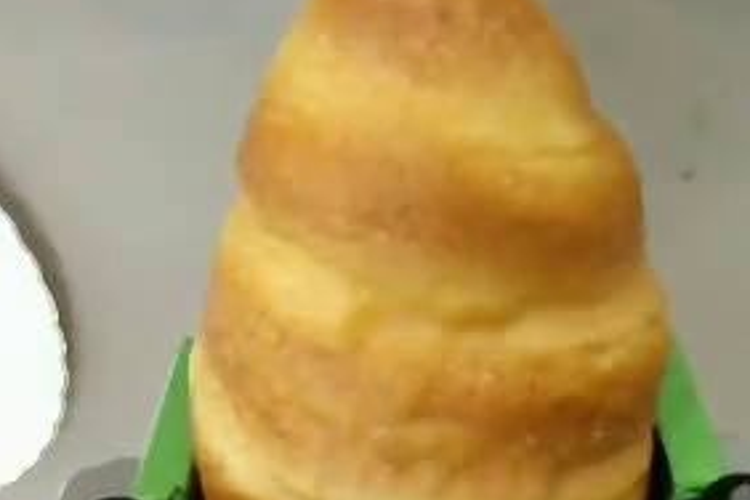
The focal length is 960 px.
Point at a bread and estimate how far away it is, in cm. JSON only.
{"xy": [434, 344], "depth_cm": 9.6}
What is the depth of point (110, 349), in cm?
40.6
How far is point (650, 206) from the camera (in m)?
0.354
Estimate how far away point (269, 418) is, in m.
0.100
